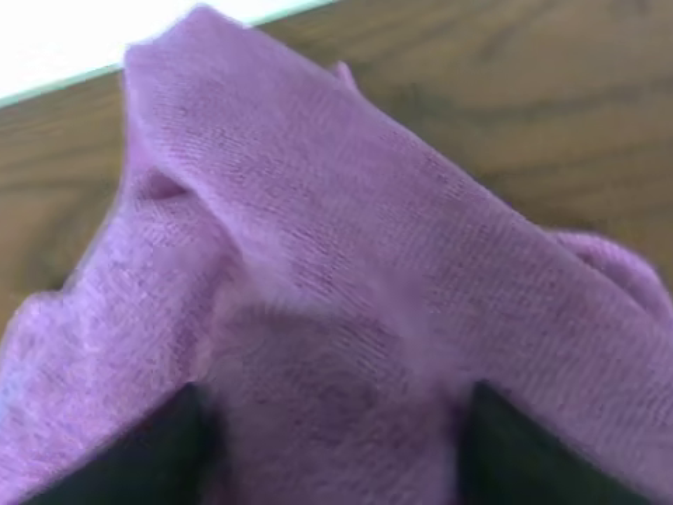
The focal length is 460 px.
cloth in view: Yes.
